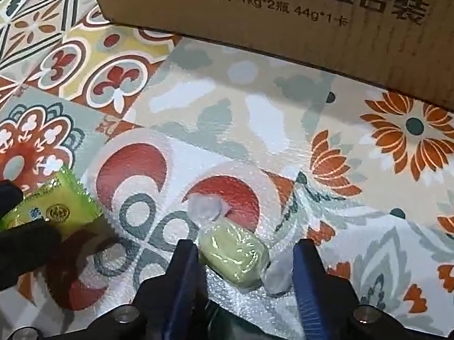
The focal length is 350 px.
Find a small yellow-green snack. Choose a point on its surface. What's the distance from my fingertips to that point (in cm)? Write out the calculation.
Where the fingertips would meet: at (247, 251), depth ≈ 12.9 cm
Small yellow-green snack: at (234, 251), depth ≈ 11.9 cm
Ahead = object depth − fingertip depth = 11.9 − 12.9 = -1.0 cm
Right of the fingertips ≈ -0.5 cm
Down from the fingertips ≈ -0.3 cm
Straight-line distance = √(ahead² + right² + down²) = √((-1.0)² + (-0.5)² + (-0.3)²) = 1.2 cm
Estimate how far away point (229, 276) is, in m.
0.12
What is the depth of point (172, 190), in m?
0.14
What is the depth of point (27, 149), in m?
0.16
